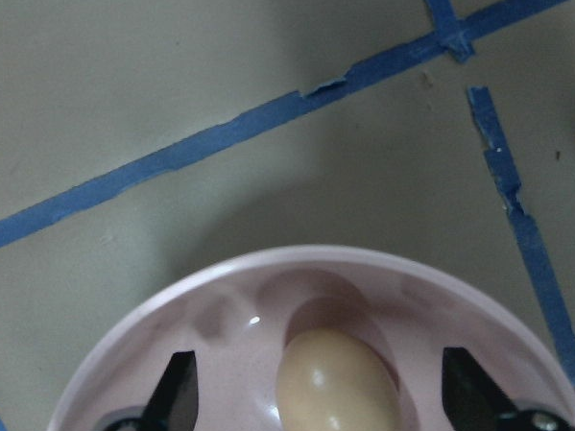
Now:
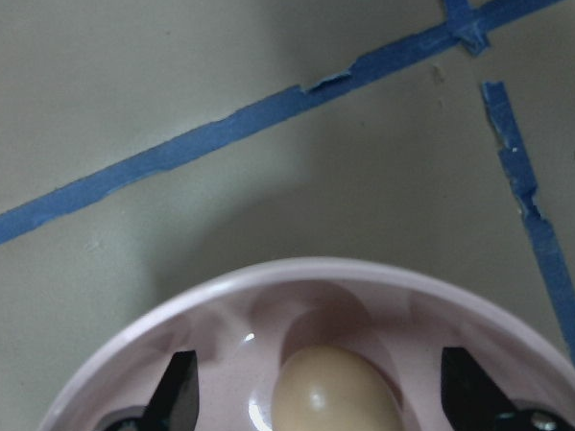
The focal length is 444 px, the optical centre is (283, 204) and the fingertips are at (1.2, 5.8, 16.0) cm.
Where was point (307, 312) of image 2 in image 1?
[309, 298]
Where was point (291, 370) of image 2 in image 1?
[293, 353]
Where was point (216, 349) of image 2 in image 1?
[222, 332]
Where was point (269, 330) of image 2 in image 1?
[273, 314]
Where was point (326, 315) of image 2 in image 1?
[327, 300]
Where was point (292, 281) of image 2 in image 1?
[296, 263]
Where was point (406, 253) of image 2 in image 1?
[399, 246]
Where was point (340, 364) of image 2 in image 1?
[340, 346]
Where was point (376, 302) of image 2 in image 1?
[373, 292]
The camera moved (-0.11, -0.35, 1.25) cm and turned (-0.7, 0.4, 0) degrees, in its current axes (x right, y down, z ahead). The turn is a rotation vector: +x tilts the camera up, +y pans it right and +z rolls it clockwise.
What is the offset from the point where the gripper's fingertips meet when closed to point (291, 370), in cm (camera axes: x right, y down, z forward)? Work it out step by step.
Same point in image 1: (293, 353)
Lens distortion: small
Without the rotation = (293, 353) rotated by (0.7, -0.4, 0) degrees = (290, 347)
Disparity in y = 347 - 370 = -23 px
Pixels from centre = 347 - 204 = 143 px
Depth = (focal length * move down - pixels from centre * move ahead) / disparity = (444 * (-0.35) - 143 * 1.25) / (-23) = (-155.4 - 178.75) / (-23) = -334.15 / (-23) = 14.5 cm
Right of the camera = (x - centre x) * depth / focal length = (291 - 283) * 14.5 / 444 = 0.3 cm
Down from the camera = (y - centre y) * depth / focal length = (370 - 204) * 14.5 / 444 = 5.4 cm
From the fingertips = (right, down, depth) - fingertips = (0.3, 5.4, 14.5) - (1.2, 5.8, 16.0) = (-0.9, -0.4, -1.5) cm
Would closing now pinch that exact spot? yes
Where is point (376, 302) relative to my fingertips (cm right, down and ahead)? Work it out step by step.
Same point in image 1: (373, 292)
Lens distortion: small
Without the rotation = (373, 292) rotated by (0.7, -0.4, 0) degrees = (370, 286)
Disparity in y = 286 - 302 = -16 px
Pixels from centre = 286 - 204 = 82 px
Depth = (focal length * move down - pixels from centre * move ahead) / disparity = (444 * (-0.35) - 82 * 1.25) / (-16) = (-155.4 - 102.5) / (-16) = -257.9 / (-16) = 16.1 cm
Right of the camera = (x - centre x) * depth / focal length = (376 - 283) * 16.1 / 444 = 3.4 cm
Down from the camera = (y - centre y) * depth / focal length = (302 - 204) * 16.1 / 444 = 3.6 cm
From the fingertips = (right, down, depth) - fingertips = (3.4, 3.6, 16.1) - (1.2, 5.8, 16.0) = (2.2, -2.2, 0.1) cm
Would closing now pinch that exact spot? no
